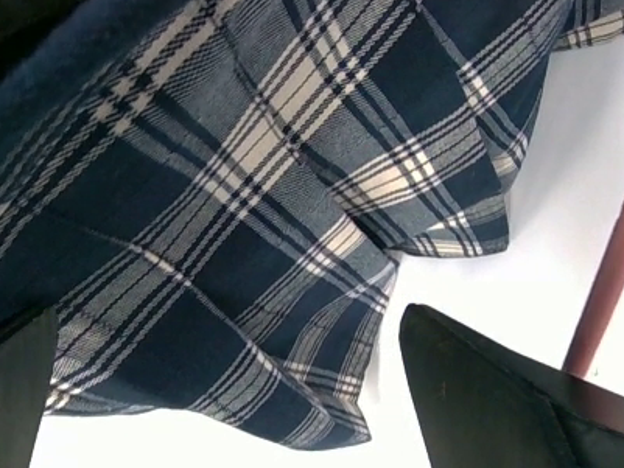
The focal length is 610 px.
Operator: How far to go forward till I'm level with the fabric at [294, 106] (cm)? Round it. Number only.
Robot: 6
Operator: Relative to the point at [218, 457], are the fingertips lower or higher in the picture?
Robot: higher
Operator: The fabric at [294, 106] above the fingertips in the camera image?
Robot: yes
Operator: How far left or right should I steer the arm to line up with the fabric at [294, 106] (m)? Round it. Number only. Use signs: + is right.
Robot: +0.02
